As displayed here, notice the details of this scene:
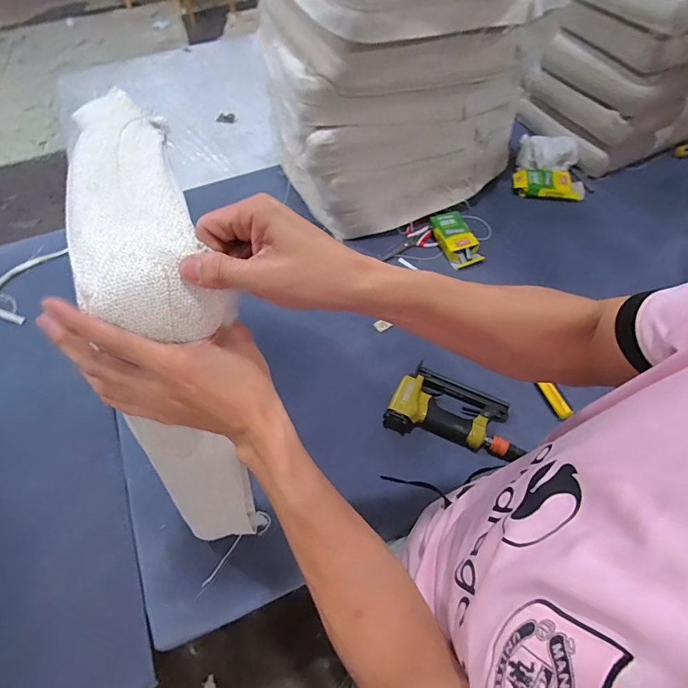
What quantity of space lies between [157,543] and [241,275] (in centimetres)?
57.3

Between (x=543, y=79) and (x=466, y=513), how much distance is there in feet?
3.978

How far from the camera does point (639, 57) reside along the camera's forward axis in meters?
0.893

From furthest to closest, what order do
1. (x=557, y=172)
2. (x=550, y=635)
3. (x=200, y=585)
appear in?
(x=557, y=172)
(x=200, y=585)
(x=550, y=635)

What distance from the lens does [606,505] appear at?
22.1 cm

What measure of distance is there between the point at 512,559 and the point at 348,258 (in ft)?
0.720

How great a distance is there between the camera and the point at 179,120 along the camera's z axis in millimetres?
1493

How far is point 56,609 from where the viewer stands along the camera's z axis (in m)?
0.627

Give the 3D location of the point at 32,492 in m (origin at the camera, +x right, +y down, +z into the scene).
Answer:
(-0.548, 0.262, 0.716)

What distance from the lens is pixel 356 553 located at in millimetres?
313

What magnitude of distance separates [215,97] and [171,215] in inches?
63.37

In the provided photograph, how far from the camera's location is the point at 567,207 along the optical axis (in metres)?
1.036

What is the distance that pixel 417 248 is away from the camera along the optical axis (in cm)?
96.0

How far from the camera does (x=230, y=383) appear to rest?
30.4 cm

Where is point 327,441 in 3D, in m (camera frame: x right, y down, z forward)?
(-0.028, 0.168, 0.701)

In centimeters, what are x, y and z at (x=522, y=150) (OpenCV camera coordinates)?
(49.5, -53.7, 112.9)

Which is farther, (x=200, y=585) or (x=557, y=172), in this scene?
(x=557, y=172)

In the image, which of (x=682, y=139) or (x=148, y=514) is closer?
(x=148, y=514)

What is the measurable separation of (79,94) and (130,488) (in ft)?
5.006

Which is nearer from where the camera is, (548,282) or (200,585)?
(200,585)

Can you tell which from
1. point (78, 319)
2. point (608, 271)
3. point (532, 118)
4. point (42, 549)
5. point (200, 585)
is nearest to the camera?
point (78, 319)

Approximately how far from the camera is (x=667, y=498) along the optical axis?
0.635 feet

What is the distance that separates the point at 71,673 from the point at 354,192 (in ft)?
3.112
